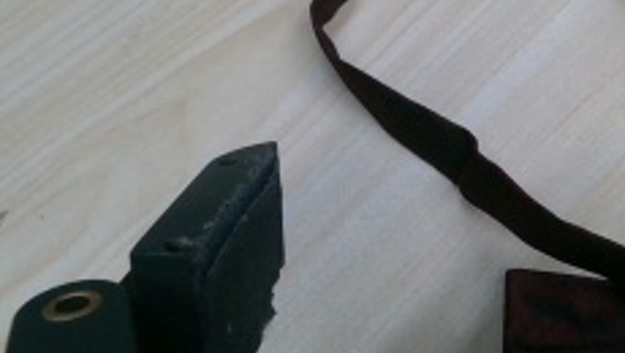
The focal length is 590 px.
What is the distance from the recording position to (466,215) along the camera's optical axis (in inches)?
5.96

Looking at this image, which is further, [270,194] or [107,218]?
[107,218]

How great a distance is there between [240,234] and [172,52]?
125 millimetres

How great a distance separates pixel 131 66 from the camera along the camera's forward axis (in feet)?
0.64

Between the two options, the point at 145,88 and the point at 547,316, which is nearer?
the point at 547,316

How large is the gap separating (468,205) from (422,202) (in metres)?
0.01

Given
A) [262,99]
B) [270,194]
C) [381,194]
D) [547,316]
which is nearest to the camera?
[270,194]

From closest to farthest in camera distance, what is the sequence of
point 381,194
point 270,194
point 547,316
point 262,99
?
point 270,194 → point 547,316 → point 381,194 → point 262,99

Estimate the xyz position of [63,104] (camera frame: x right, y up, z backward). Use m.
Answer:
(-0.075, 0.022, -0.194)

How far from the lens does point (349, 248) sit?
15.5 centimetres

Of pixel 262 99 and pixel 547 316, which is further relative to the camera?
pixel 262 99

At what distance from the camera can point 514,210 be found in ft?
0.48

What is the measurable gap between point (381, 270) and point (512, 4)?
93 mm

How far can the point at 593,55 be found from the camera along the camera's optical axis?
0.16 m

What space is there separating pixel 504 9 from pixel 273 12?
0.242ft

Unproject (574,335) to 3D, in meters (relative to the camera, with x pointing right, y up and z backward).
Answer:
(0.060, -0.037, -0.130)

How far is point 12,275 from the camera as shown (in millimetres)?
173

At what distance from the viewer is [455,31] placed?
0.17 m

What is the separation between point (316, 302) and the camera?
0.15m

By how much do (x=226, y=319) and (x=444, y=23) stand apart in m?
0.13

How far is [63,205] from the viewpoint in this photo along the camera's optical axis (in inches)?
7.03

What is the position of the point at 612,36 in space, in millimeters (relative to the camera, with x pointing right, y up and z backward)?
(90, 42, -163)

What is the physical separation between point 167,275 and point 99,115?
0.13 meters
